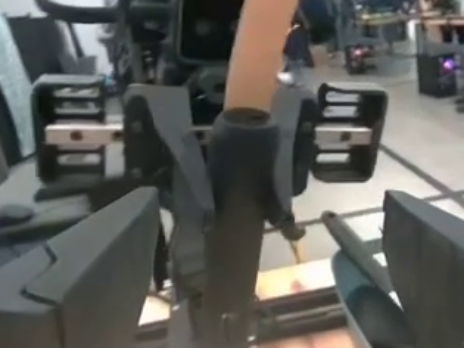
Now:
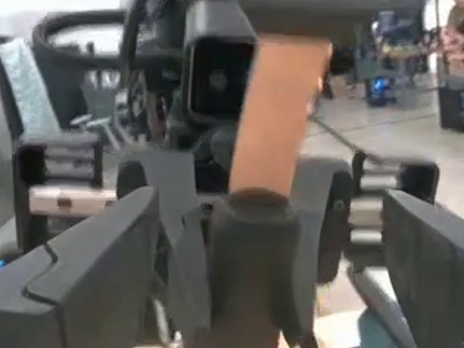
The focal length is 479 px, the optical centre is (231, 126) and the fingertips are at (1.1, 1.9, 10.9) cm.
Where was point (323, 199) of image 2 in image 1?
[294, 121]
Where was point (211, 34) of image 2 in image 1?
out of view
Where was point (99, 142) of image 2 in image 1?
[100, 85]
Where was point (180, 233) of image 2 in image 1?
[182, 149]
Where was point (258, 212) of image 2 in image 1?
[247, 122]
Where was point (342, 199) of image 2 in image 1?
[309, 122]
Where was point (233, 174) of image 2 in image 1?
[226, 97]
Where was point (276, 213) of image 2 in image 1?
[260, 123]
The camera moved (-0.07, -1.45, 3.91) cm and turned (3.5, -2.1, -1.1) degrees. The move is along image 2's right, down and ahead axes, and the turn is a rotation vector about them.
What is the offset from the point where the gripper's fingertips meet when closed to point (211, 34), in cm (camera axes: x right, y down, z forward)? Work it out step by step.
Same point in image 1: out of view, so can't triangulate
Estimated depth ≈ 19.8 cm
Right of the camera = (x − centre x) × depth / focal length = (211 − 231) × 19.8 / 479 = -0.8 cm
Down from the camera = (y − centre y) × depth / focal length = (34 − 126) × 19.8 / 479 = -3.8 cm
Offset = (right, down, depth) − fingertips = (-0.8, -3.8, 19.8) − (1.1, 1.9, 10.9) = (-1.9, -5.7, 8.9) cm
If I closed now, would that point be between the fingertips? no
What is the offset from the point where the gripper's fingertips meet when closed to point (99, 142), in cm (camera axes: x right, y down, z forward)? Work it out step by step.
Same point in image 1: (100, 85)
Lens distortion: small
Corrected for the turn = (100, 85) rotated by (-3.5, 2.1, 1.1) degrees = (120, 112)
Shift in y = 112 − 142 = -30 px
Pixels from centre = 112 − 126 = -14 px
Depth = (focal length × move down − pixels from centre × move ahead) / shift = (479 × (-1.45) − (-14) × 3.91) / (-30) = (-694.55 − (-54.74)) / (-30) = -639.81 / (-30) = 21.3 cm
Right of the camera = (x − centre x) × depth / focal length = (99 − 231) × 21.3 / 479 = -5.9 cm
Down from the camera = (y − centre y) × depth / focal length = (142 − 126) × 21.3 / 479 = 0.7 cm
Offset = (right, down, depth) − fingertips = (-5.9, 0.7, 21.3) − (1.1, 1.9, 10.9) = (-7.0, -1.2, 10.4) cm
If I closed now, would that point be between the fingertips? no
